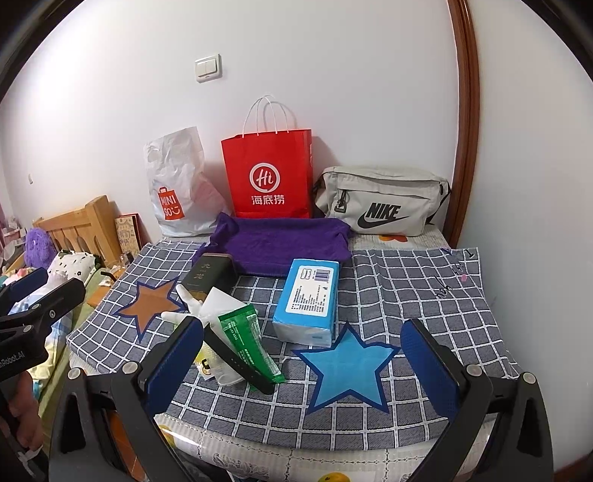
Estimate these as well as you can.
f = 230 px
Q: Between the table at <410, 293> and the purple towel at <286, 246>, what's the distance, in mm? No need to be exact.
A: 322
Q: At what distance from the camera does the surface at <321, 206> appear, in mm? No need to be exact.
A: 650
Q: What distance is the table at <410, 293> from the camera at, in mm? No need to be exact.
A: 416
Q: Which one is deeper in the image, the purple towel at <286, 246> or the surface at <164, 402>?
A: purple towel at <286, 246>
